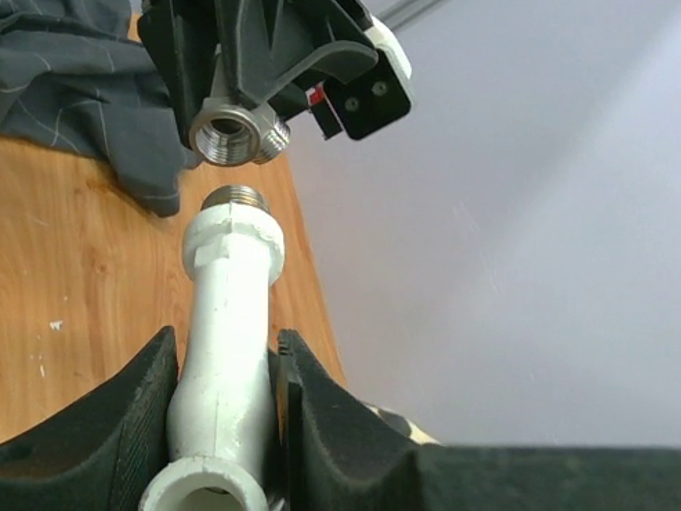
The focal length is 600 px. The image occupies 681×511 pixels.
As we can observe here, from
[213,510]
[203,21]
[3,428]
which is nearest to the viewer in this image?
[213,510]

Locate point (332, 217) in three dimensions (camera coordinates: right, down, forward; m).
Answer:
(-0.016, -0.059, 0.933)

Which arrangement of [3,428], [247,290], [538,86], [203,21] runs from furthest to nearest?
[538,86], [3,428], [203,21], [247,290]

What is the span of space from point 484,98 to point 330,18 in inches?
24.90

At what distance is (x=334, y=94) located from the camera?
0.344m

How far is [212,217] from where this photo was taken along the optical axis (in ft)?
0.482

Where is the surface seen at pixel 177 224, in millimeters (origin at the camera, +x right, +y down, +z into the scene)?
(-182, -35, 646)

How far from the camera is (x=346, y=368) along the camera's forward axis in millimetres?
854

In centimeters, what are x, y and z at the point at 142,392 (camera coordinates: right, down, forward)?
(-3.4, 2.3, 9.7)

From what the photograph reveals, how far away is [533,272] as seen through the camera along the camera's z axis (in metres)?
0.769

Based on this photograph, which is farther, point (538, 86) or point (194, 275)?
point (538, 86)

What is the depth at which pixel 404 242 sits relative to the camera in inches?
34.06

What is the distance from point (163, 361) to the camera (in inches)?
4.52

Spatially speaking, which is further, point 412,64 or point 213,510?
point 412,64

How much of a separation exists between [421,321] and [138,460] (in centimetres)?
74.9

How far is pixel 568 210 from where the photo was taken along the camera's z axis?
77.1 centimetres

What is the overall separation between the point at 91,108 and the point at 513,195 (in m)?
0.533

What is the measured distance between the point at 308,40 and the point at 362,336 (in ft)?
2.046

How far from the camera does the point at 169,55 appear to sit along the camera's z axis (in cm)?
23.2

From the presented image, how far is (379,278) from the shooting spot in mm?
867

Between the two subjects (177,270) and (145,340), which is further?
(177,270)

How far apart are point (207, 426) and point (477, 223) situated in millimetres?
747

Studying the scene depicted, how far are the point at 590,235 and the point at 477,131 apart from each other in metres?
0.211
